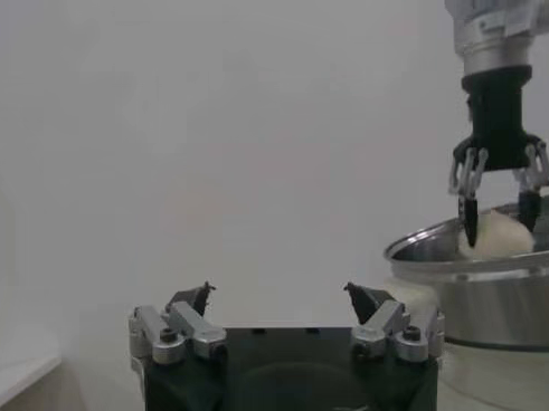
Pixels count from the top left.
<question>Estimate the distance that separates pixel (92, 362) and pixel (17, 292). (Unit: cm) Just the number.</question>
<answer>20.2</answer>
<question>From where this photo was taken, how far away is pixel (358, 162) (cm)? Just the number.</question>
<answer>70.3</answer>
<question>Pixel (246, 137) to pixel (49, 327), how far (cm)? Just the number.</question>
<answer>53.7</answer>
<question>What distance is pixel (17, 292) from the camera at (cm)? Just the number.</question>
<answer>69.6</answer>
<question>How far away does pixel (246, 137) sit from the point where this was shot (cm)? Just the number.</question>
<answer>69.9</answer>
<question>Need depth of pixel (147, 68) from the camera. (Unit: cm) Just the number.</question>
<answer>68.9</answer>
<question>How distant is pixel (68, 331) from pixel (358, 162) (cm)? Just the number.</question>
<answer>65.3</answer>
